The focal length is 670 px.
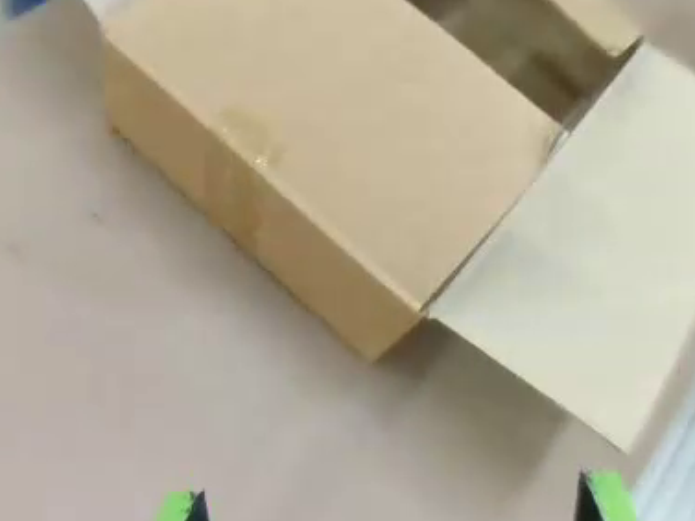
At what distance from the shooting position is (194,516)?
0.411ft

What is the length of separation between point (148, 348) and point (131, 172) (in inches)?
5.04

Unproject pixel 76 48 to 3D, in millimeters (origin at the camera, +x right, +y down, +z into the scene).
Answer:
(-210, -168, 476)

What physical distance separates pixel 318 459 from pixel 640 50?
411 mm

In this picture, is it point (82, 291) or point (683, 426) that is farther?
point (683, 426)

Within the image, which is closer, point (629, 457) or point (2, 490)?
point (2, 490)

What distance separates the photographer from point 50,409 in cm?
37.2

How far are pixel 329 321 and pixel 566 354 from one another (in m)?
0.157

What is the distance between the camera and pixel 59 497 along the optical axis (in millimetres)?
353

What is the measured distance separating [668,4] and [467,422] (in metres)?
0.613

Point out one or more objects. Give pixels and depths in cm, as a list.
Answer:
- box (321, 137): 35.2 cm

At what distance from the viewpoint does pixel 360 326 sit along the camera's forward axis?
40.5 centimetres

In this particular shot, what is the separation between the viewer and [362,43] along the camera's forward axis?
353 millimetres

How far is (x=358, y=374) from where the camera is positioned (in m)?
0.431

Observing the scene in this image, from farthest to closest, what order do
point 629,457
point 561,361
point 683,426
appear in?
point 683,426 > point 629,457 > point 561,361

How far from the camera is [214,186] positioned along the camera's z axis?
0.405 m

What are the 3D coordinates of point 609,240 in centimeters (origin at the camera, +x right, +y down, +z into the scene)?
(16.1, -1.4, 39.1)

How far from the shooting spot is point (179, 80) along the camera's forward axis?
36.0cm
